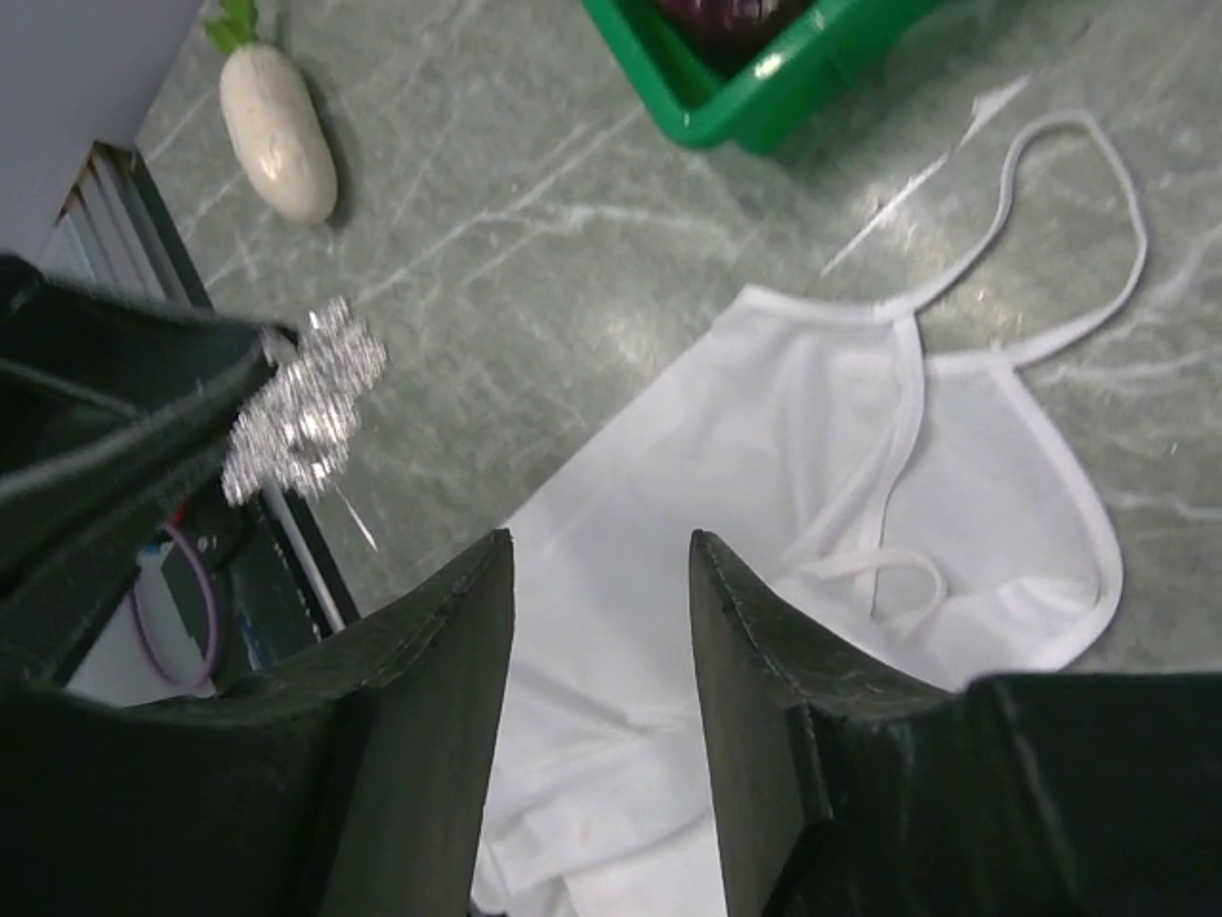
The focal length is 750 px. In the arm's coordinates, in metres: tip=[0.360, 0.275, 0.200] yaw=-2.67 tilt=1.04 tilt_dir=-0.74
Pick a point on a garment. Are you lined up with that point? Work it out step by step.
Garment: pixel (898, 486)
Spot straight below the gripper: (842, 523)
Offset right in the image ~ 0.021 m
Offset up in the image ~ 0.014 m
Image right, in the arm's axes = (cos(yaw), sin(yaw)) = (cos(-2.67), sin(-2.67)) = (-0.891, -0.454)
Image up, in the arm's axes = (-sin(yaw), cos(yaw)) = (0.454, -0.891)
Move = offset right * image right + offset up * image up = 0.021 * (-0.891, -0.454) + 0.014 * (0.454, -0.891) = (-0.012, -0.022) m
New position = tip + move = (0.360, 0.275) + (-0.012, -0.022) = (0.348, 0.253) m
Distance to move = sqrt((-0.012)**2 + (-0.022)**2) = 0.025 m
Lined up (within 0.02 m)? 0.025 >= 0.02, so no
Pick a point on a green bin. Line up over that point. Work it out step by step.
Green bin: pixel (816, 52)
Spot straight below the gripper: (842, 523)
Offset right in the image ~ 0.008 m, ignoring height (the point only appears left of the landing spot because of the viewpoint)
Offset up in the image ~ 0.164 m
Image right, in the arm's axes = (cos(yaw), sin(yaw)) = (cos(-2.67), sin(-2.67)) = (-0.891, -0.454)
Image up, in the arm's axes = (-sin(yaw), cos(yaw)) = (0.454, -0.891)
Move = offset right * image right + offset up * image up = 0.008 * (-0.891, -0.454) + 0.164 * (0.454, -0.891) = (0.067, -0.150) m
New position = tip + move = (0.360, 0.275) + (0.067, -0.150) = (0.427, 0.125) m
Distance to move = sqrt(0.067**2 + (-0.150)**2) = 0.164 m
Lined up to begin with (within 0.02 m)? 0.164 >= 0.02, so no
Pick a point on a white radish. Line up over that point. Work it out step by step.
White radish: pixel (270, 113)
Spot straight below the gripper: (842, 523)
Offset right in the image ~ -0.323 m
Offset up in the image ~ 0.238 m
Image right, in the arm's axes = (cos(yaw), sin(yaw)) = (cos(-2.67), sin(-2.67)) = (-0.891, -0.454)
Image up, in the arm's axes = (-sin(yaw), cos(yaw)) = (0.454, -0.891)
Move = offset right * image right + offset up * image up = -0.323 * (-0.891, -0.454) + 0.238 * (0.454, -0.891) = (0.396, -0.065) m
New position = tip + move = (0.360, 0.275) + (0.396, -0.065) = (0.756, 0.210) m
Distance to move = sqrt(0.396**2 + (-0.065)**2) = 0.401 m
Lined up to begin with (within 0.02 m)? 0.401 >= 0.02, so no
